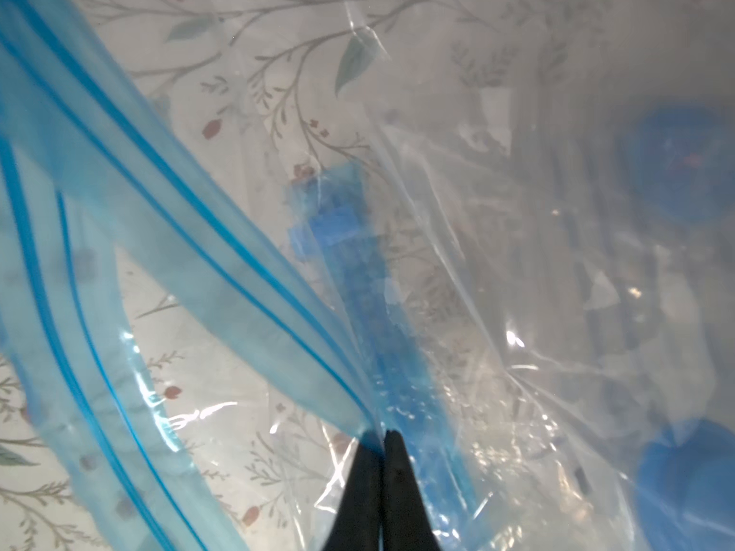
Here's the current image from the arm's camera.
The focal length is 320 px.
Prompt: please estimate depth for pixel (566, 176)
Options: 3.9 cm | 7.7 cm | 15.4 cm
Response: 15.4 cm

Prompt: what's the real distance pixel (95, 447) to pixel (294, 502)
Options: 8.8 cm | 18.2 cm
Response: 8.8 cm

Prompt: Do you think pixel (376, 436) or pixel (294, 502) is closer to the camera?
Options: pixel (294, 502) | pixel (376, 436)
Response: pixel (376, 436)

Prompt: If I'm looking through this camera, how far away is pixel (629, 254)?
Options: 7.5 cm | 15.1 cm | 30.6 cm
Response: 15.1 cm

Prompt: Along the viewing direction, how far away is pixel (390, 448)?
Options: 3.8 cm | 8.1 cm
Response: 8.1 cm

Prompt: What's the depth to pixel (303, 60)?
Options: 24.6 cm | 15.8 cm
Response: 15.8 cm

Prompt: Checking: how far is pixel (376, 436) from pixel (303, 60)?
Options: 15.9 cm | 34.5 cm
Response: 15.9 cm

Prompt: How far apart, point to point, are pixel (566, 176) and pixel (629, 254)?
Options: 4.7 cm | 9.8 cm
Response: 4.7 cm

